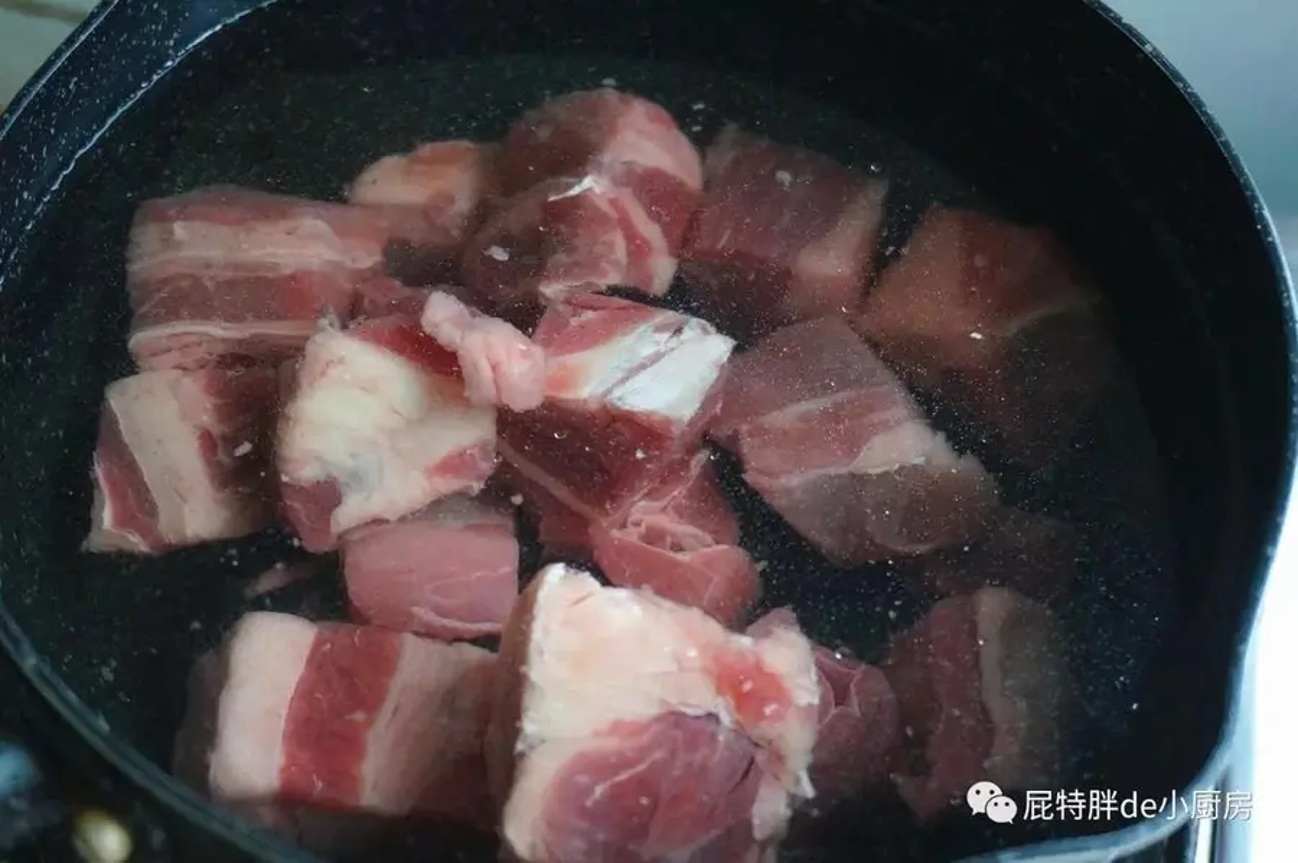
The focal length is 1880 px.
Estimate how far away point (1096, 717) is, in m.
0.290
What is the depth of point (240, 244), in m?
0.331
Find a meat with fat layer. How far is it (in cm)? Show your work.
Position in the image: (333, 719)
Edge pixels: (183, 722), (486, 716)
Span in the image = √((486 − 183)² + (722 − 716)²) = 303 px
Physical span ≈ 4.5 cm
Depth = focal length × physical span / span in the image = 1880 × 4.5 / 303 = 27.9 cm
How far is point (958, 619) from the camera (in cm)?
29.4
